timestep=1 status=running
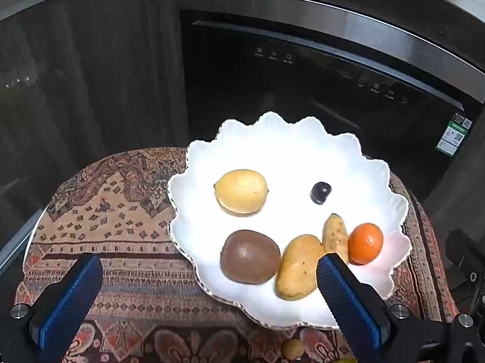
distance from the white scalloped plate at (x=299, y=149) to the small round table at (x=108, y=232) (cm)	28.6
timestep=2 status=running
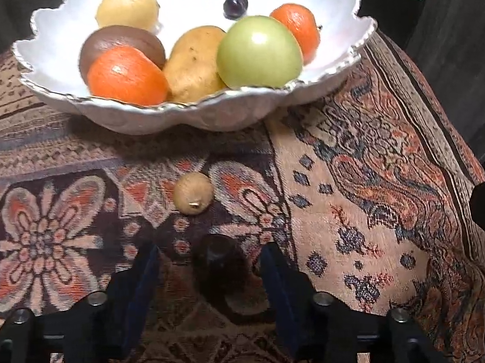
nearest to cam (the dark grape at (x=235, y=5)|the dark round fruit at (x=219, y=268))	dark round fruit
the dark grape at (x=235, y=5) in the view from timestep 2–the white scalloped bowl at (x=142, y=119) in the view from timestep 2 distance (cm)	19.0
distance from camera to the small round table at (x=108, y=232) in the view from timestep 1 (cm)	32.6
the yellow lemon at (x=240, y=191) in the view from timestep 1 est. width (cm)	6.3
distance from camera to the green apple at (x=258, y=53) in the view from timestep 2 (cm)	12.1
